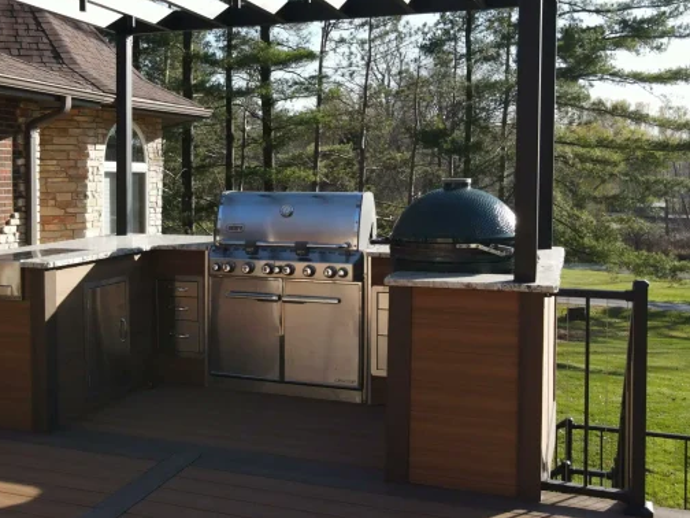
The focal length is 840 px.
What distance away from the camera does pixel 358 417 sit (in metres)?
5.13

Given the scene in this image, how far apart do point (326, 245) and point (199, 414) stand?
50.8 inches

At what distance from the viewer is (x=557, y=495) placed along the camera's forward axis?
388 cm

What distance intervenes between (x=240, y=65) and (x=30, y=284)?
13236 mm

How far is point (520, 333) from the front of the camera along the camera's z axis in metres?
3.70

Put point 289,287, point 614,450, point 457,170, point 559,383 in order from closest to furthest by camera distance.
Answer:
1. point 289,287
2. point 614,450
3. point 559,383
4. point 457,170

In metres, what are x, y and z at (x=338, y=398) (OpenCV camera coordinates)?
(-0.05, 0.89, 5.45)

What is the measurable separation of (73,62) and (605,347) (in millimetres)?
12102

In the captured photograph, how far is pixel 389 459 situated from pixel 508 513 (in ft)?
1.91

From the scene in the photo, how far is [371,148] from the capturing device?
76.7ft

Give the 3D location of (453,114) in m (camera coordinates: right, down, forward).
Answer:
(2.66, -3.56, 20.74)

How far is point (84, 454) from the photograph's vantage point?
424cm

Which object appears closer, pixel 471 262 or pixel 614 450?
pixel 471 262

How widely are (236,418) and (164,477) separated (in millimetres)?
1073

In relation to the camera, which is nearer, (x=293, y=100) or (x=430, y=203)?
(x=430, y=203)

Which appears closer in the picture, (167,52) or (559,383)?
(559,383)

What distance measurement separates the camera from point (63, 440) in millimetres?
4427

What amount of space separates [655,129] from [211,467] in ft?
56.3

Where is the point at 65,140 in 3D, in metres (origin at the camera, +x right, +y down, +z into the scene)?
(-3.47, -1.47, 10.10)

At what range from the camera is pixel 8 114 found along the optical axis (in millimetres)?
9004

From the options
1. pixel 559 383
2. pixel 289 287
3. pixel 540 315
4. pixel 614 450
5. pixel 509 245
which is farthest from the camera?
pixel 559 383

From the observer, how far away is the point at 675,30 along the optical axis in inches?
701

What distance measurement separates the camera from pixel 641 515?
12.0 ft
